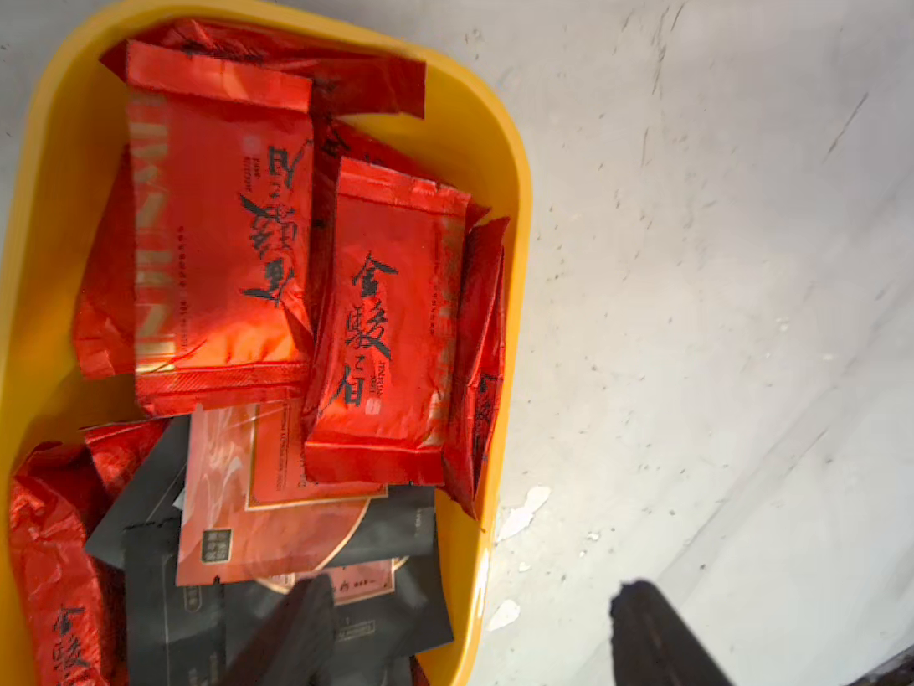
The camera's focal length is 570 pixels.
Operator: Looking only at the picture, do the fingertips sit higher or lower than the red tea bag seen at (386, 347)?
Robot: In the picture, the fingertips appear lower than the red tea bag seen at (386, 347).
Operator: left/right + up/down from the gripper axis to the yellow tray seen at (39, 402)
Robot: In gripper coordinates, pointing the fingers straight at the yellow tray seen at (39, 402) calls for a shift of 5.6 in left and 0.9 in down.
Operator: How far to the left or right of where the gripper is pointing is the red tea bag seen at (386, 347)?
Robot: I need to move sideways to line up with the red tea bag seen at (386, 347), and the move is 1.3 in left.
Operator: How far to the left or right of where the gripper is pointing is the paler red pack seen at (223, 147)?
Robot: I need to move sideways to line up with the paler red pack seen at (223, 147), and the move is 3.2 in left.
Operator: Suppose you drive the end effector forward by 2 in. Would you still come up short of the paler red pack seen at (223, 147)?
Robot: Yes.
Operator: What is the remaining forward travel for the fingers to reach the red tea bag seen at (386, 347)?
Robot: Along the gripper's pointing direction, the red tea bag seen at (386, 347) lies ahead of the fingertips by 4.2 in.
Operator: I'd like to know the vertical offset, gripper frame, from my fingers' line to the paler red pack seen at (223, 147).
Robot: The up/down move of the end effector in its own frame that lines it up with the paler red pack seen at (223, 147) is 1.8 in up.
